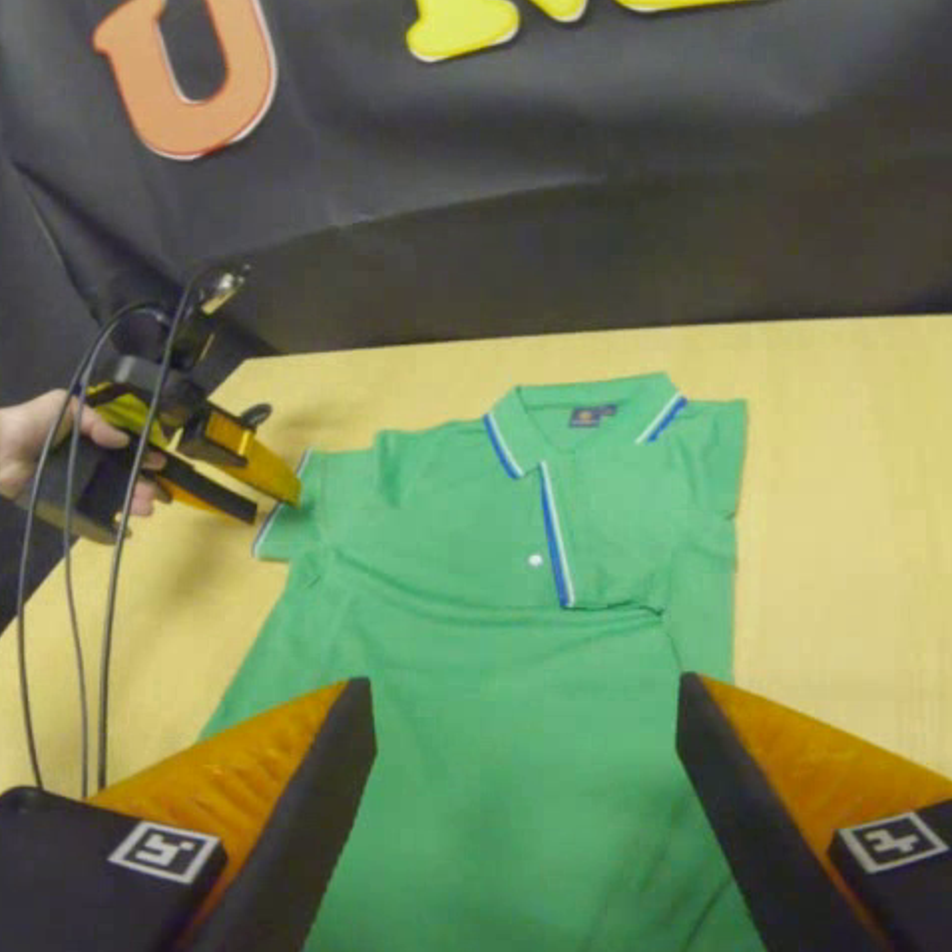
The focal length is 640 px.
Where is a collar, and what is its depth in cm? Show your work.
Pixel: (648, 401)
Edge pixels: (490, 440), (678, 389)
Apparent size = √((678 − 490)² + (440 − 389)²) = 195 px
Physical size ≈ 17.4 cm
Distance from the camera = focal length × physical size ÷ apparent size = 640 × 17.4 ÷ 195 = 57.1 cm
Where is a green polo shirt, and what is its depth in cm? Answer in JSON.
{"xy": [506, 544], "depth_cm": 44.5}
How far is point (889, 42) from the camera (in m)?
0.369
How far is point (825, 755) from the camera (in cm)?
9.7
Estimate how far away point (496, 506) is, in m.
0.485
